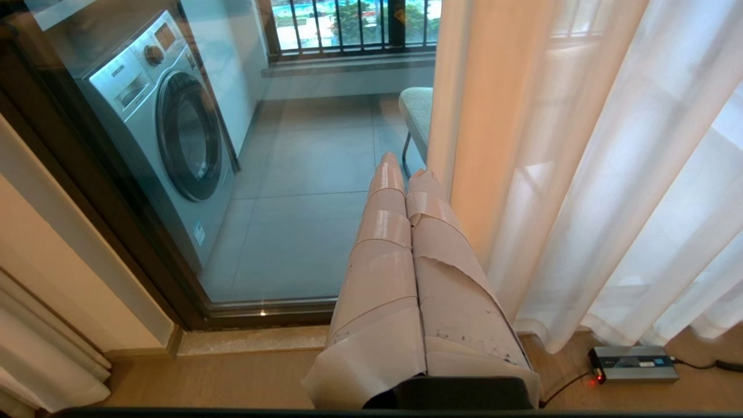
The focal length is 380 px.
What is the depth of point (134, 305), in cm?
109.0
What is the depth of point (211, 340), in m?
1.31
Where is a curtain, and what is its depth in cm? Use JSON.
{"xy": [522, 146], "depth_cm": 66.0}
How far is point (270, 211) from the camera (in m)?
0.99
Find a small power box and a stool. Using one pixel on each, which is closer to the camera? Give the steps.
Small power box: pixel (633, 363), depth ≈ 116.7 cm
Stool: pixel (417, 110), depth ≈ 77.4 cm
Compare the depths: 77.4 < 116.7
Answer: stool
